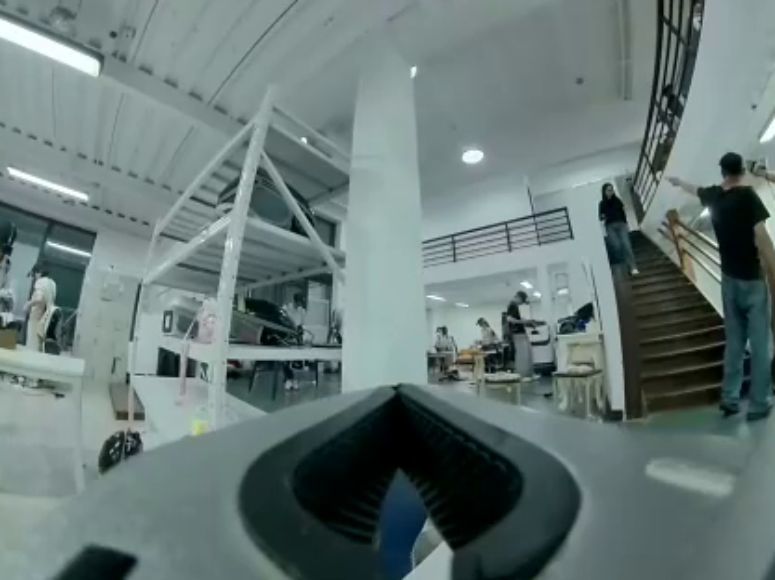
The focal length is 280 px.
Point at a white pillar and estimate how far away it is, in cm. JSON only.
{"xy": [385, 287], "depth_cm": 97.2}
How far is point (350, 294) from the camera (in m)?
1.024
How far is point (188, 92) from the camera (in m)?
2.064
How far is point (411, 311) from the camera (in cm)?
104.1
